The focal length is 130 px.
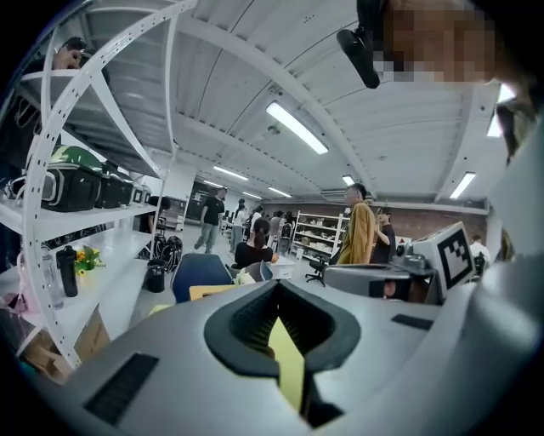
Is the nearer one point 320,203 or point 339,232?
point 339,232

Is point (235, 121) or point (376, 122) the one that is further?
point (235, 121)

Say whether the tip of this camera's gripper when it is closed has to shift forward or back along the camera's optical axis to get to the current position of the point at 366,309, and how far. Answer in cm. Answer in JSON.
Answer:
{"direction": "back", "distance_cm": 5.9}

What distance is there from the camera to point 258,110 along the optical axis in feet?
5.86

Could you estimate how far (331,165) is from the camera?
3.02 m

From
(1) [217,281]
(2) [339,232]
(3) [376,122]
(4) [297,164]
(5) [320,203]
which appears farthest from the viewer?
(5) [320,203]

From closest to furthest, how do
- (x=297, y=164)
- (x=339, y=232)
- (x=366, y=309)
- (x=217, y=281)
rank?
(x=366, y=309), (x=217, y=281), (x=297, y=164), (x=339, y=232)

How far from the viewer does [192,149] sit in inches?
137.82

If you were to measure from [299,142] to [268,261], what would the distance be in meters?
2.42

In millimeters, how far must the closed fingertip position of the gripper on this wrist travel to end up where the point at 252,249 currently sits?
1099

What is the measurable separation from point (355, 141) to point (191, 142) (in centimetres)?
415.7

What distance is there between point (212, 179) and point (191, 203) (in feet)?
4.66

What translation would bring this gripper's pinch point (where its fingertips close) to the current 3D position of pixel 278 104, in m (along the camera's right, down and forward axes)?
(0.047, -1.414, 1.152)

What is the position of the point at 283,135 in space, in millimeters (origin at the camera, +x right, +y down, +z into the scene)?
(196, -1647, 2357)

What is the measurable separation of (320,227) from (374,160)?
10.343 ft

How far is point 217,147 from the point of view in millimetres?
3247

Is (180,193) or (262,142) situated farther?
(180,193)

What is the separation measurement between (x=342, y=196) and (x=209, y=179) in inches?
217.61

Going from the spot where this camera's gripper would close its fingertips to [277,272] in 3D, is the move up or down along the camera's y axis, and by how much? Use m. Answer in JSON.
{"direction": "down", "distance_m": 1.054}

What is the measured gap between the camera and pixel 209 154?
3.74m

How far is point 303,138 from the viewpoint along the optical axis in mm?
1792

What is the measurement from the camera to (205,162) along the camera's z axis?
168.95 inches

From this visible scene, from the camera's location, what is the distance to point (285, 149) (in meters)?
2.84

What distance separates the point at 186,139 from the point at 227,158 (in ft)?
4.57

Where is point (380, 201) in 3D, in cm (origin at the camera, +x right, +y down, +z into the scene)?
(368.6, -53.5, 369.1)

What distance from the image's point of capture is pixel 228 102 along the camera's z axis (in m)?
1.67

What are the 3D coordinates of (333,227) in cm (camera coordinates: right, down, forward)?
(222.6, 40.8, 452.3)
